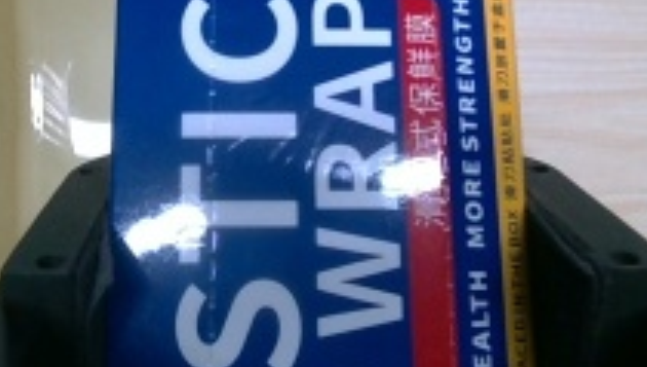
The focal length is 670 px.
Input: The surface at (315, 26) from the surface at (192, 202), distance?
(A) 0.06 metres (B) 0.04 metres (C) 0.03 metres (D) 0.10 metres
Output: (C) 0.03 metres
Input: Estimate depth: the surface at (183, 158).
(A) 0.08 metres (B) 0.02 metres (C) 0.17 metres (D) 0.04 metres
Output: (A) 0.08 metres
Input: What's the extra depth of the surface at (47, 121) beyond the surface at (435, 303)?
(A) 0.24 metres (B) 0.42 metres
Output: (A) 0.24 metres
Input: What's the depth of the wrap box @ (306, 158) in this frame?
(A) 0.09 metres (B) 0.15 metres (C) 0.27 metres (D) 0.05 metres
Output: (A) 0.09 metres
